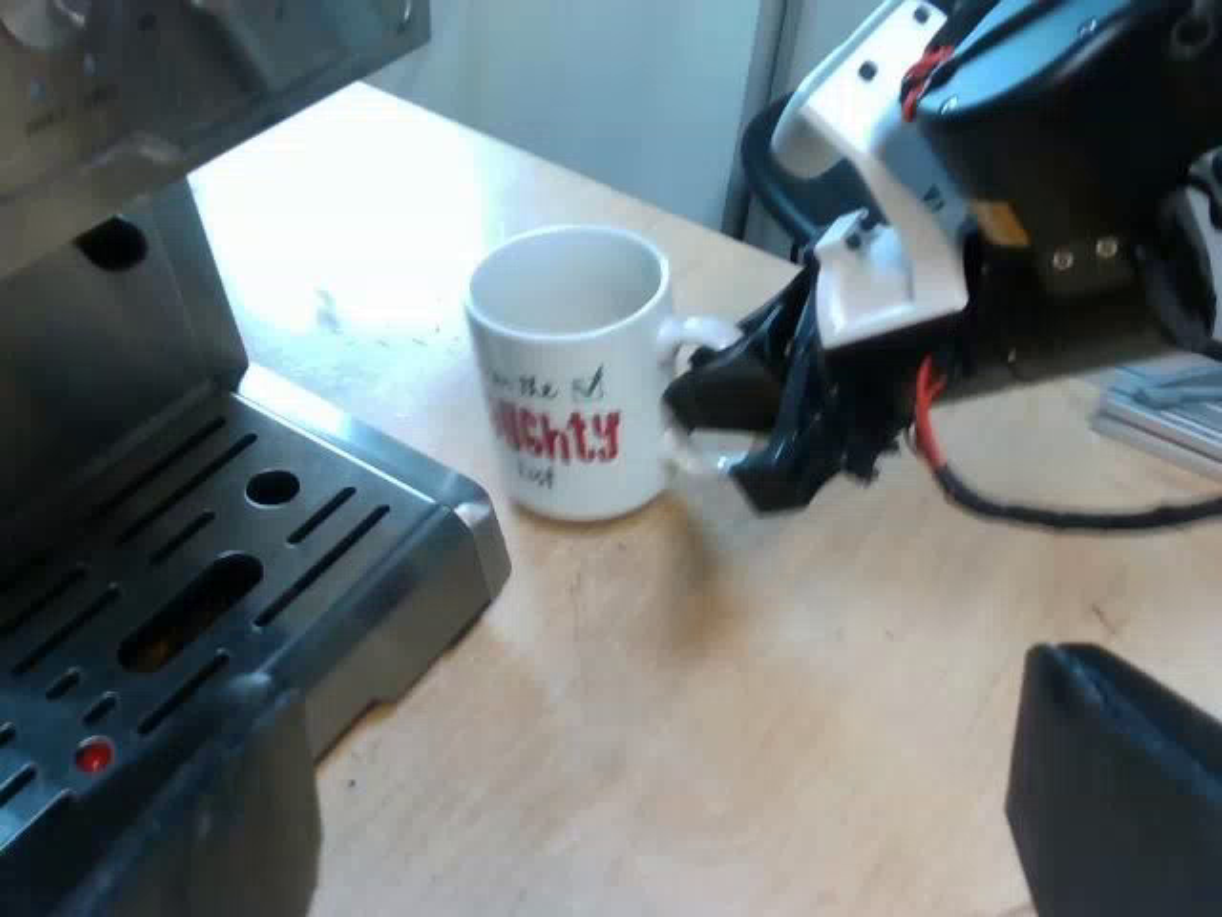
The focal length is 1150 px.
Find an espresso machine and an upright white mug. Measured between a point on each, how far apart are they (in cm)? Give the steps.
Espresso machine: pixel (115, 383), depth ≈ 41.2 cm
Upright white mug: pixel (569, 383), depth ≈ 42.6 cm
Difference in the image plane ≈ 16.0 cm
Depth difference = 42.6 − 41.2 = 1.4 cm
Straight-line distance = √(difference in the image plane² + depth difference²) = √(16.0² + 1.4²) = 16.1 cm
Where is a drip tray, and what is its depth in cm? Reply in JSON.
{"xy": [191, 574], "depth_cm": 39.1}
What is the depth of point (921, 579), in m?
0.498
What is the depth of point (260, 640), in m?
0.375
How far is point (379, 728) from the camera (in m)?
0.422
